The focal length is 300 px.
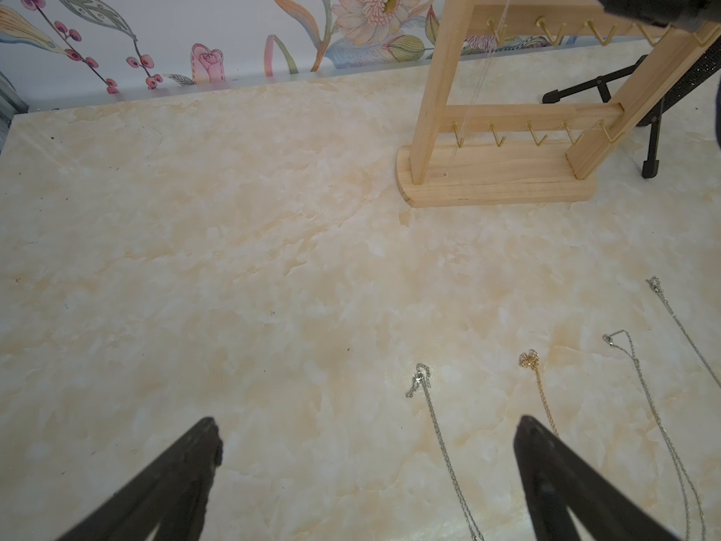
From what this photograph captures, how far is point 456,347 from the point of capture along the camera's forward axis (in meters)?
0.295

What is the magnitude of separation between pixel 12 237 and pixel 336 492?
41.7 centimetres

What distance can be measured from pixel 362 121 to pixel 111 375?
0.388 metres

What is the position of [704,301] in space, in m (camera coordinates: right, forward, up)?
(0.374, 0.319, -0.031)

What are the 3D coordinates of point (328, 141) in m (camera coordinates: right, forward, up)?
(-0.042, 0.402, 0.162)

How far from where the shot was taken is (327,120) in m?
0.418

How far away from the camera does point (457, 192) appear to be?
35.7 cm

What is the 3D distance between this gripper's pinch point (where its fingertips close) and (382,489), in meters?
0.193

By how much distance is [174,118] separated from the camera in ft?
1.361

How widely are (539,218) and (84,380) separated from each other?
0.492 meters

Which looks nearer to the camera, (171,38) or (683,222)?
(683,222)

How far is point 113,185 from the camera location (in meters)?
0.367

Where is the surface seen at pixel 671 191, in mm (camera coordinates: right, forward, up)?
(405, 380, 97)

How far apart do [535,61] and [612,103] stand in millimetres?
226

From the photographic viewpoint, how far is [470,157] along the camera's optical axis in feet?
1.242

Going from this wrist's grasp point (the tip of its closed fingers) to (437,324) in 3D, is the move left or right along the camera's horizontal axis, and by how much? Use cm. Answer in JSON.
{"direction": "right", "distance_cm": 7.5}

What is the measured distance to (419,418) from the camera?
0.270 metres

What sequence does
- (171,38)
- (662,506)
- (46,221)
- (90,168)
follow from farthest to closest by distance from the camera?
(171,38) > (90,168) > (46,221) > (662,506)

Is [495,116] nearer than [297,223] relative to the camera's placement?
Yes

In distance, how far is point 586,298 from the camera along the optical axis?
318mm

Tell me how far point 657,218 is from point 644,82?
16.7cm

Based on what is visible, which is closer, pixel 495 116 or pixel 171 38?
pixel 495 116

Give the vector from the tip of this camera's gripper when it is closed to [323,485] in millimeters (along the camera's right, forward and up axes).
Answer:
(-33, 154, -114)

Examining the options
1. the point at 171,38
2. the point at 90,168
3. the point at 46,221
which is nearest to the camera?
the point at 46,221

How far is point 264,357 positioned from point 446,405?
173mm

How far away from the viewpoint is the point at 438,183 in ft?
1.185

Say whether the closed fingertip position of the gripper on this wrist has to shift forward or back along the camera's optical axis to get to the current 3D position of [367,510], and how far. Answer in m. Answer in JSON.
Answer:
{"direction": "forward", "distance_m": 0.147}
